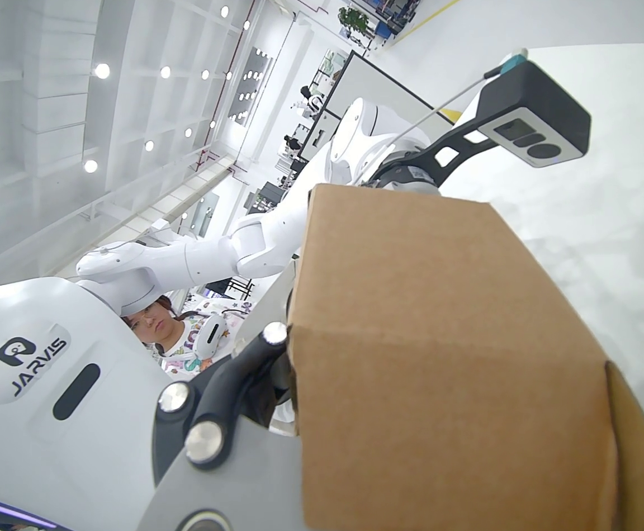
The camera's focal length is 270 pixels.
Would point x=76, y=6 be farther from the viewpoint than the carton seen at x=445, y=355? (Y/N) Y.
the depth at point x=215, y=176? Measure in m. 5.954
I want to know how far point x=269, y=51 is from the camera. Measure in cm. 531.6
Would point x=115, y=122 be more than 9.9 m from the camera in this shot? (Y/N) N.
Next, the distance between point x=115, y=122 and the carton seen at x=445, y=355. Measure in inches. 226.5
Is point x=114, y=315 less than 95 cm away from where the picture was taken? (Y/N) Y.
